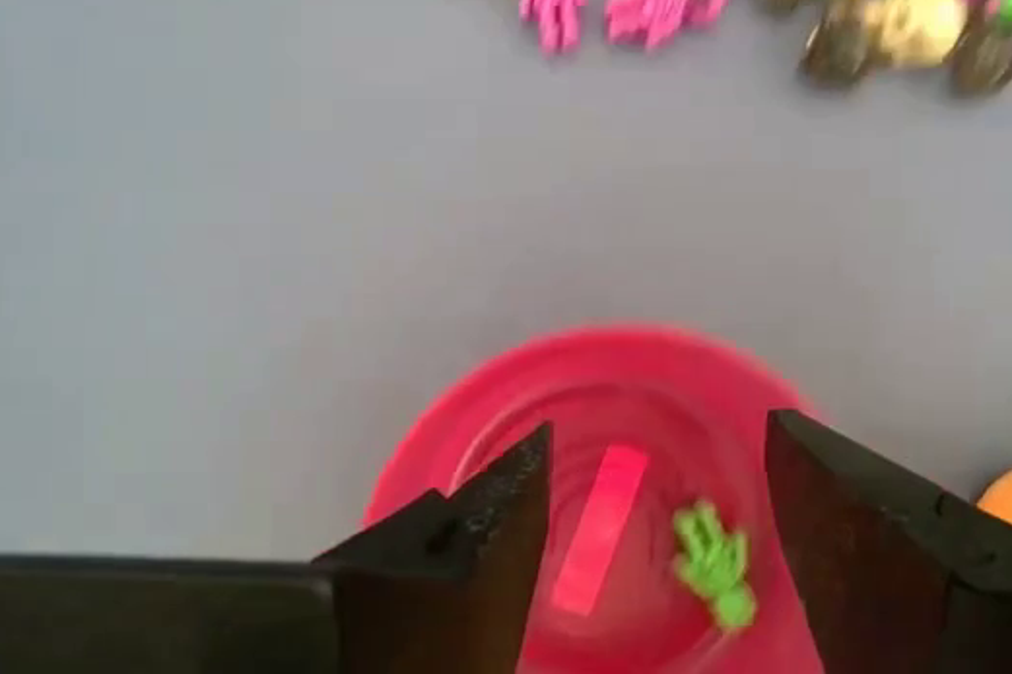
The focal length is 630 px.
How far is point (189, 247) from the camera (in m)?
0.175
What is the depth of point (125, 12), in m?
0.175
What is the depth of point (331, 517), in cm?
17.6
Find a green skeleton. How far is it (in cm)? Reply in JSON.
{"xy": [713, 564], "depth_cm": 17.1}
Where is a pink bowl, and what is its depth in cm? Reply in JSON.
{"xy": [601, 393], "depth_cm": 17.5}
